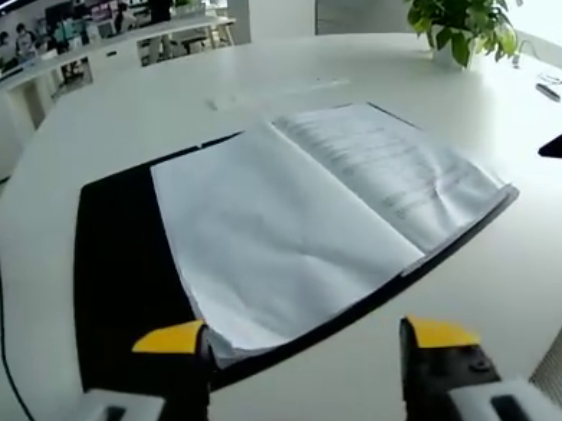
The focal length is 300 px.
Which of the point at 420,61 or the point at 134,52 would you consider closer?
the point at 420,61

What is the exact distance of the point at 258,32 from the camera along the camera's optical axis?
253.1 cm

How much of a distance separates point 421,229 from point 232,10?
3.176m

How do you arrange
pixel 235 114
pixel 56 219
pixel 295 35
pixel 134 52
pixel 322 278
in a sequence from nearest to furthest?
1. pixel 322 278
2. pixel 56 219
3. pixel 235 114
4. pixel 134 52
5. pixel 295 35

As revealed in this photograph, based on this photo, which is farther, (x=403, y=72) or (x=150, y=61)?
(x=150, y=61)

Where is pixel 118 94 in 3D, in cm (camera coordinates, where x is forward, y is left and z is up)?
(68.9, 44.5, 30.2)

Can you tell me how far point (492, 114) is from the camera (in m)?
0.477

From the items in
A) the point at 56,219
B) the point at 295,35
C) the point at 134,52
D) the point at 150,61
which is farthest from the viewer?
the point at 150,61

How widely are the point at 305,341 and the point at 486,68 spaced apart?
1077 millimetres

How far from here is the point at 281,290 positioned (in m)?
0.231

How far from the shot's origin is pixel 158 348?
0.081m

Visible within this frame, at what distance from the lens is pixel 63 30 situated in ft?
11.866

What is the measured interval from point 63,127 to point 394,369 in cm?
76.3

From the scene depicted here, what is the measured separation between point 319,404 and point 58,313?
0.240 meters

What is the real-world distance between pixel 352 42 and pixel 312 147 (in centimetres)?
85.5

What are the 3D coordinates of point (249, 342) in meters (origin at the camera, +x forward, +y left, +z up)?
(0.200, 0.023, -0.094)

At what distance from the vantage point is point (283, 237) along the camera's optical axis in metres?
0.270

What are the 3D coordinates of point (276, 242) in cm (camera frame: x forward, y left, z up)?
(26.8, 0.4, -2.8)

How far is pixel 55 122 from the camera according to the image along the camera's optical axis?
1.968 feet

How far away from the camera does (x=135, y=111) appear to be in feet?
1.859

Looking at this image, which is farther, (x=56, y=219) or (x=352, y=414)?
(x=56, y=219)

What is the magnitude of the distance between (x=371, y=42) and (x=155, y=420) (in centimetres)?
122.6

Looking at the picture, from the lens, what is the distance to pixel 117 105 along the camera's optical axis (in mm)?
611
